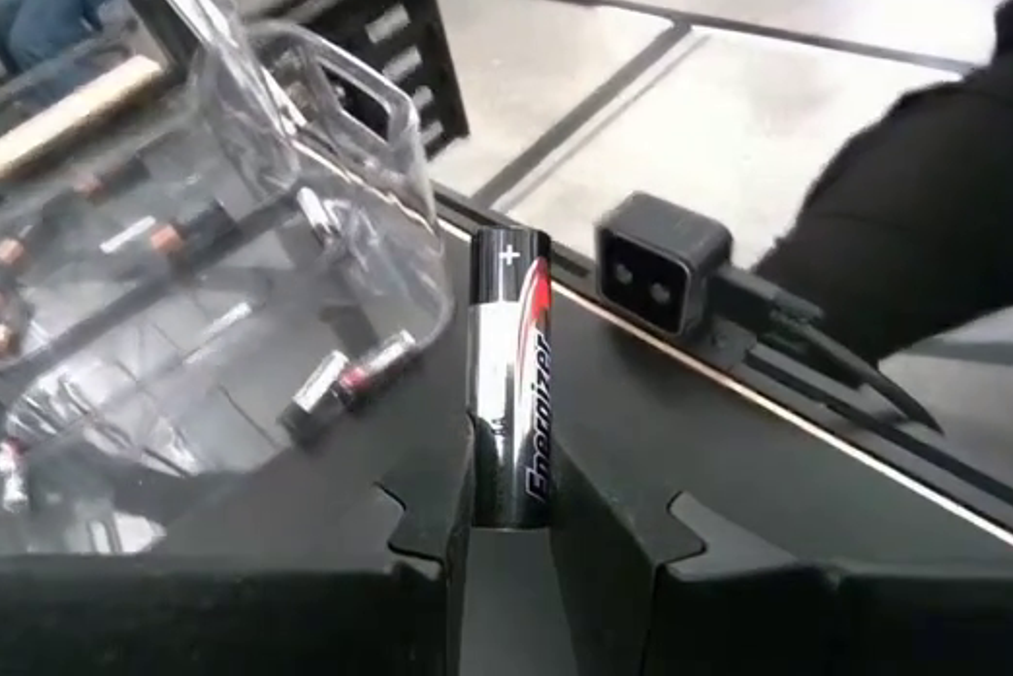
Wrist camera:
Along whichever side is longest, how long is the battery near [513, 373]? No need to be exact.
approx. 2 inches

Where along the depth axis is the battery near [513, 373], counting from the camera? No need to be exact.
approx. 4 inches

